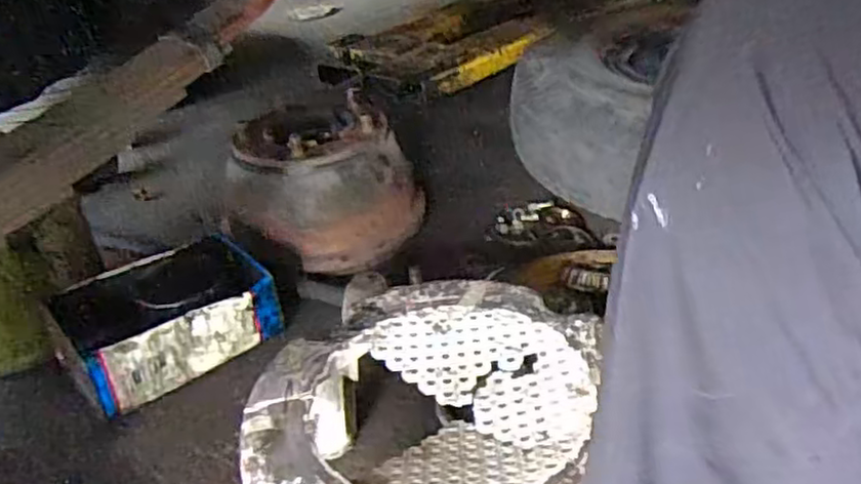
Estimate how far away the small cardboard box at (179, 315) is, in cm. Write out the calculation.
Endpoints: (60, 363), (269, 270)
Actual span ≈ 29.8 cm
Span in the image = √((269 - 60)² + (363 - 270)²) = 229 px
Focal length ≈ 720 px
Distance from the camera = focal length × actual span / span in the image = 720 × 29.8 / 229 = 93.7 cm
